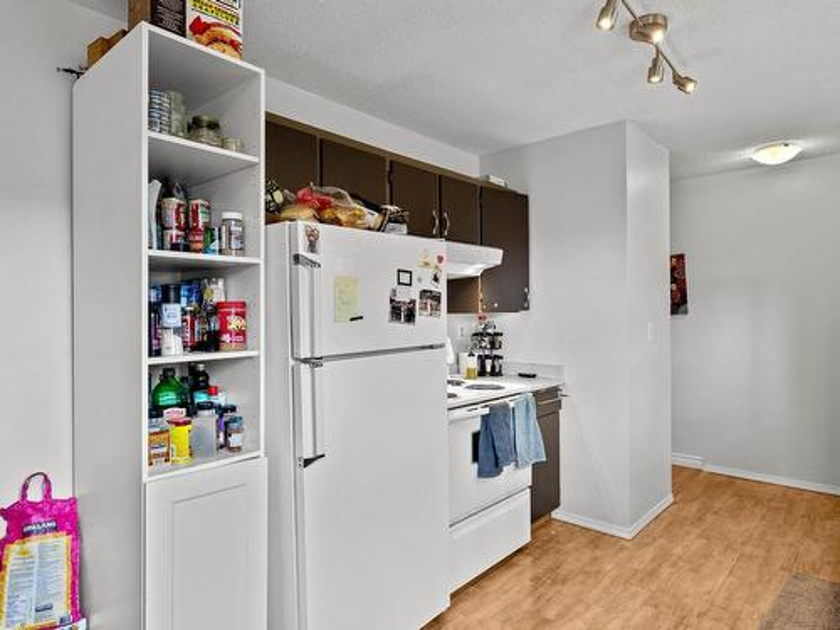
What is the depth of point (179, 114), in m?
1.745
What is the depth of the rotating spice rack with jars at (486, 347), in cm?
382.6
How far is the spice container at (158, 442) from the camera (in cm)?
161.3
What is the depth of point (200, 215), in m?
1.777
